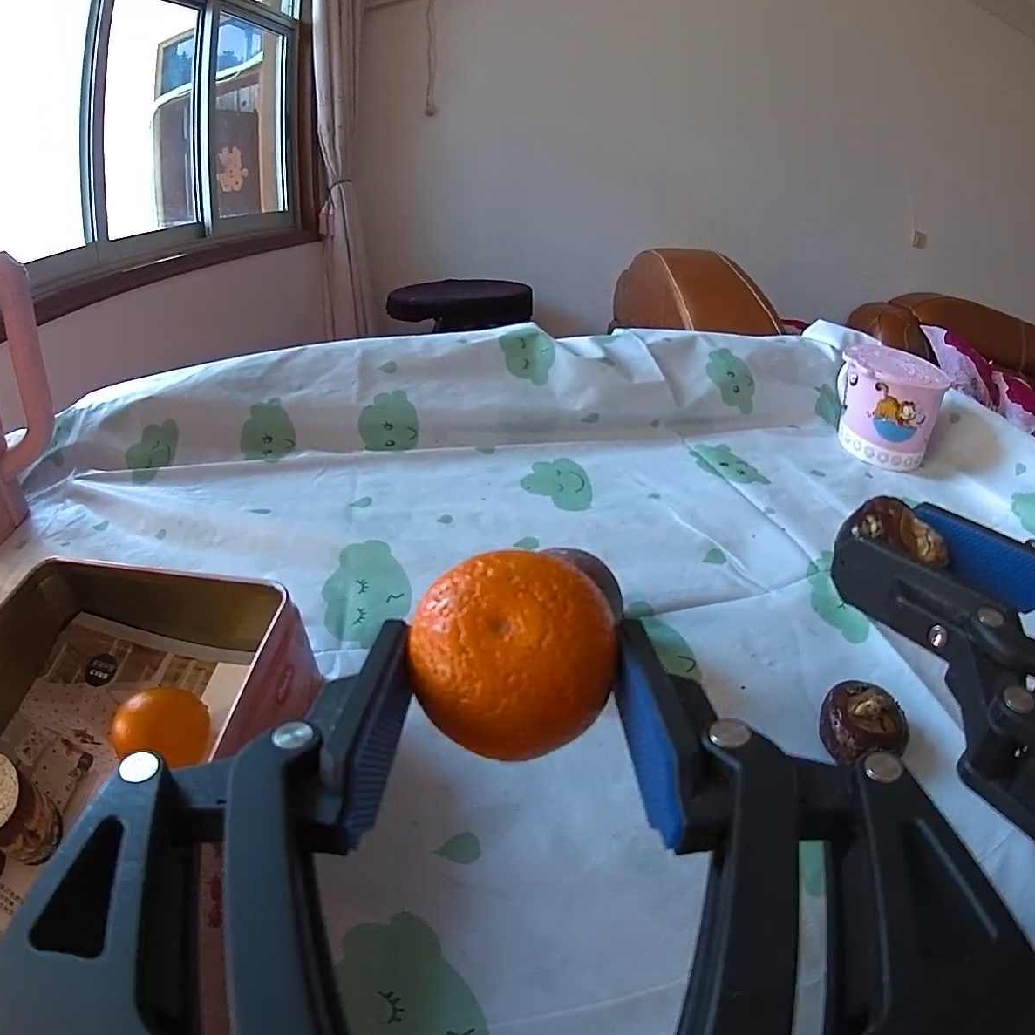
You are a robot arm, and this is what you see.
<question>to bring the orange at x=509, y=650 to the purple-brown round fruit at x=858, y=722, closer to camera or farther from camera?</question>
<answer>Farther.</answer>
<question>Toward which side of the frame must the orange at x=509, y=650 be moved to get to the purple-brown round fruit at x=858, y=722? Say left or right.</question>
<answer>Right.</answer>
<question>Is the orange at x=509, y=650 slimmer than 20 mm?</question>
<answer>Nope.</answer>
